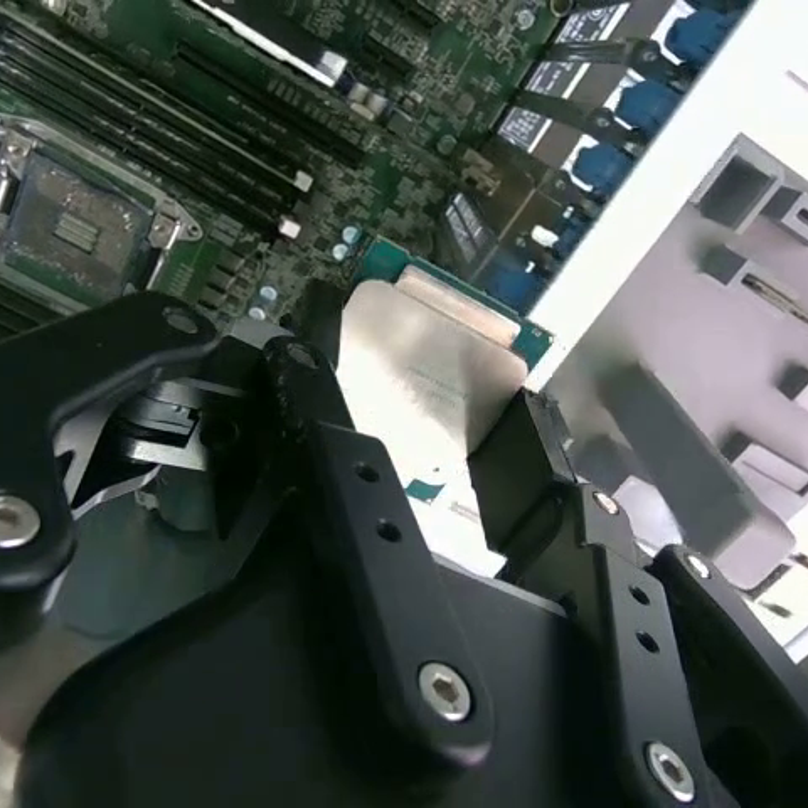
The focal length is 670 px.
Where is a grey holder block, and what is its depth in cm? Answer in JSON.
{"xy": [719, 512], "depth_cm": 25.3}
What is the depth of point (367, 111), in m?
0.231
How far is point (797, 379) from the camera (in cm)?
36.4
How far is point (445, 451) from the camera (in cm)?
15.2
